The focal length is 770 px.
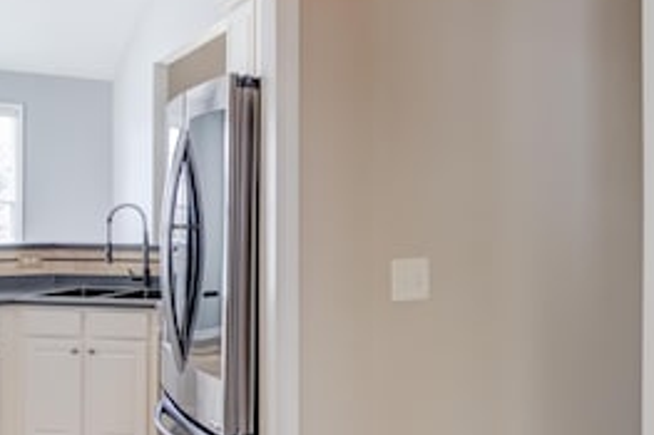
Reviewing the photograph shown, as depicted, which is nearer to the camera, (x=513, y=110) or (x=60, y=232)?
(x=513, y=110)

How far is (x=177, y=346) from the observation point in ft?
9.15

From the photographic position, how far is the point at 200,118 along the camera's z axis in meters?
2.59

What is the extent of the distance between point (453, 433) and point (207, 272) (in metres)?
0.93

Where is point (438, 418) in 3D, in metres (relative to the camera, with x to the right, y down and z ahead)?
(0.36, 0.64, 2.44)

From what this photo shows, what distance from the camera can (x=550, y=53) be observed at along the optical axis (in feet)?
8.54

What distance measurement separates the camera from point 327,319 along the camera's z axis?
7.48ft

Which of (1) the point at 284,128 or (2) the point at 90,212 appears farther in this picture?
(2) the point at 90,212

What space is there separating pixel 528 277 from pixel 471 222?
0.31 metres

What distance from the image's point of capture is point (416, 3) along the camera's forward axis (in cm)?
238

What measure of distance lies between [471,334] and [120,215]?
501cm

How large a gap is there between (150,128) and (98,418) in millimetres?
2179

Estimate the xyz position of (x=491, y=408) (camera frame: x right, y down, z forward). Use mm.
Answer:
(552, 640, 2524)

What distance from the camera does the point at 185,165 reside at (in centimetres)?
276

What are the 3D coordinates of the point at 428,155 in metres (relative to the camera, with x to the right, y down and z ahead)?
(0.33, -0.20, 2.41)

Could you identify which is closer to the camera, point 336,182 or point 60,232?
point 336,182

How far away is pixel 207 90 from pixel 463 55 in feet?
2.65

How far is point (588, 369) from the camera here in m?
2.70

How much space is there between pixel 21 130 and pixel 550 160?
633 cm

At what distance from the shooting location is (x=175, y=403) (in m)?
2.82

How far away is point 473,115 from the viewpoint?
2476mm
